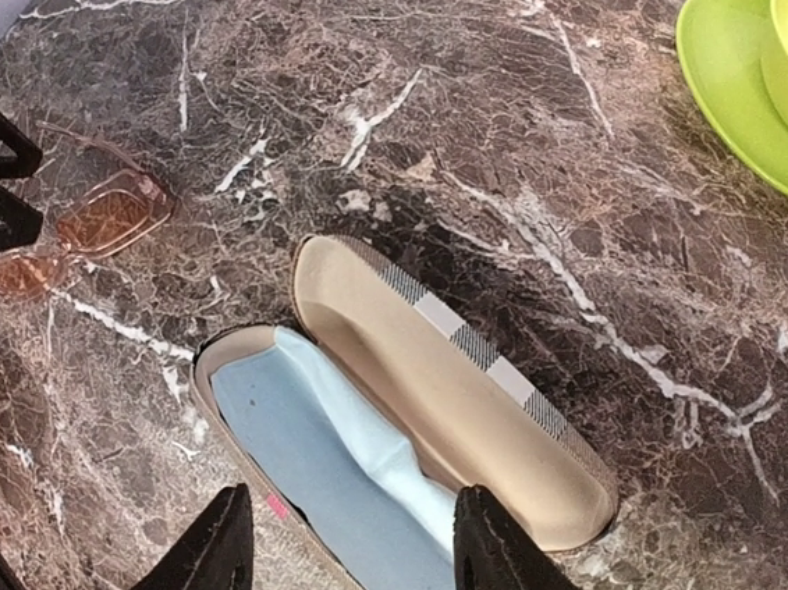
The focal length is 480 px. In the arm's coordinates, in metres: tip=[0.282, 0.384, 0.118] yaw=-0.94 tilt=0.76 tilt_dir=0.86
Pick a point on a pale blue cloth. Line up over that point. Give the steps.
Pale blue cloth: pixel (326, 447)
Where the gripper would land: (403, 464)
Gap right in the image ≈ -0.032 m
Gap up in the image ≈ 0.006 m
Image right, in the arm's axes = (cos(yaw), sin(yaw)) = (cos(-0.94), sin(-0.94)) = (0.590, -0.808)
Image up, in the arm's axes = (-sin(yaw), cos(yaw)) = (0.808, 0.590)
Move = gap right × image right + gap up × image up = -0.032 × (0.590, -0.808) + 0.006 × (0.808, 0.590) = (-0.014, 0.029) m
Target = tip + move = (0.282, 0.384) + (-0.014, 0.029) = (0.268, 0.413) m
Distance to move = √((-0.014)² + 0.029²) = 0.032 m
Lined up already (within 0.02 m)? 0.032 ≥ 0.02, so no
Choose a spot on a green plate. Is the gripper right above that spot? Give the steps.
Green plate: pixel (724, 17)
Where the gripper would land: (403, 464)
Gap right in the image ≈ 0.203 m
Gap up in the image ≈ 0.214 m
Image right, in the arm's axes = (cos(yaw), sin(yaw)) = (cos(-0.94), sin(-0.94)) = (0.590, -0.808)
Image up, in the arm's axes = (-sin(yaw), cos(yaw)) = (0.808, 0.590)
Move = gap right × image right + gap up × image up = 0.203 × (0.590, -0.808) + 0.214 × (0.808, 0.590) = (0.293, -0.038) m
Target = tip + move = (0.282, 0.384) + (0.293, -0.038) = (0.575, 0.346) m
Distance to move = √(0.293² + (-0.038)²) = 0.295 m
Lined up (within 0.02 m)? 0.295 ≥ 0.02, so no
